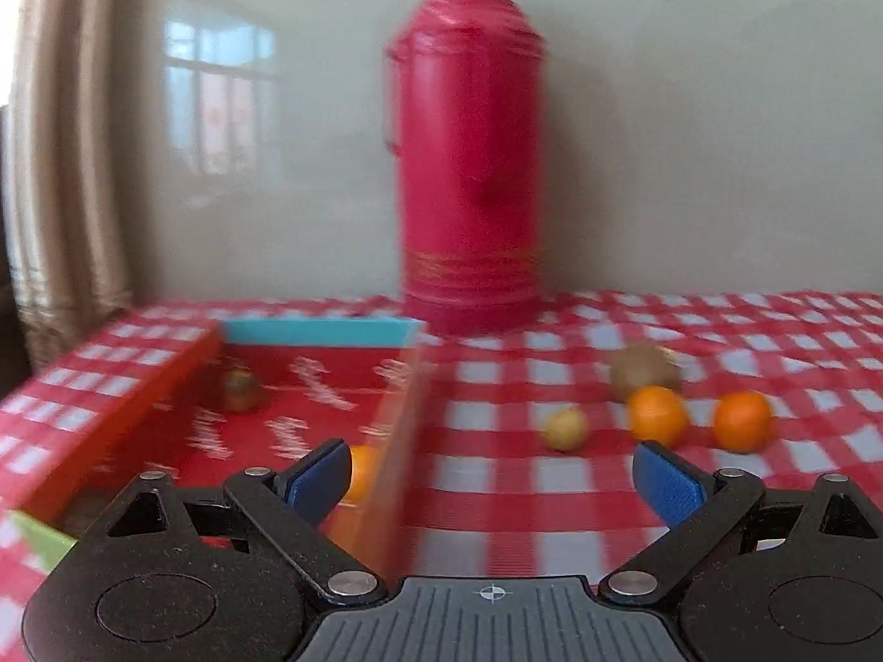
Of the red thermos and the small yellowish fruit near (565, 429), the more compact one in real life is the small yellowish fruit.
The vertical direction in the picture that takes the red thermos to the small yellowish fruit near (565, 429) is down.
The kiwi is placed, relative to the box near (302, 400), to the right in this shot.
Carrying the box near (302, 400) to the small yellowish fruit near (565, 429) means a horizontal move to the right in the frame.
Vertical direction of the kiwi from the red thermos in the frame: down
